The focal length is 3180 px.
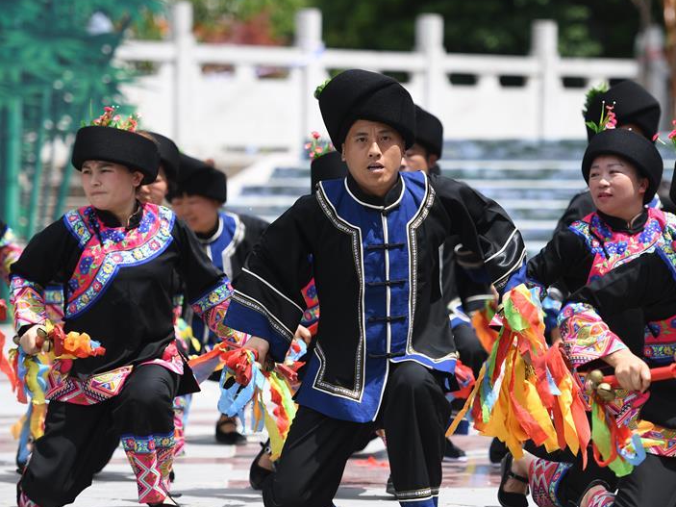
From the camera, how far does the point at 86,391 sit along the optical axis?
13.1m

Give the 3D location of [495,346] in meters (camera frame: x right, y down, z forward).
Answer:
(0.58, 0.34, 11.70)

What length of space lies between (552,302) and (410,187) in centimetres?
330

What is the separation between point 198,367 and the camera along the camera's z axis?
44.4ft

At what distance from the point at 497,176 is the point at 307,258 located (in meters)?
22.9

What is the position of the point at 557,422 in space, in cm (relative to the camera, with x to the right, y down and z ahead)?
(78, 60, 1126)

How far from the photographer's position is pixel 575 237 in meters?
13.3

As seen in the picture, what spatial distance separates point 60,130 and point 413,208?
76.4 ft

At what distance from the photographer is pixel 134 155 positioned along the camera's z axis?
43.3ft

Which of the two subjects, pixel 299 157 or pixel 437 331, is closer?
pixel 437 331

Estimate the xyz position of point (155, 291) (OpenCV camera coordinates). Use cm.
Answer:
(-76, 16, 1318)

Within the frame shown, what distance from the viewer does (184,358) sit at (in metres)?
13.6

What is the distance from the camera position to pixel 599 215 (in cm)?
1343

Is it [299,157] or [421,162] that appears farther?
[299,157]

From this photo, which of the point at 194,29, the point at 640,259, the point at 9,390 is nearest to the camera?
the point at 640,259

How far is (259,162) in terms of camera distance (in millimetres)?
38140

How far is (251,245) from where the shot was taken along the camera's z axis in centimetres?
1727

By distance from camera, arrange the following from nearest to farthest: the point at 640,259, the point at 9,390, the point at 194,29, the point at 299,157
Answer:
the point at 640,259 → the point at 9,390 → the point at 299,157 → the point at 194,29

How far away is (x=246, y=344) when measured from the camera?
11.9 meters

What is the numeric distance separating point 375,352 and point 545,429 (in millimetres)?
799

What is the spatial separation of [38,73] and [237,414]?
22635 millimetres

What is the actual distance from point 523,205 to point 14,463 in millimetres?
16517
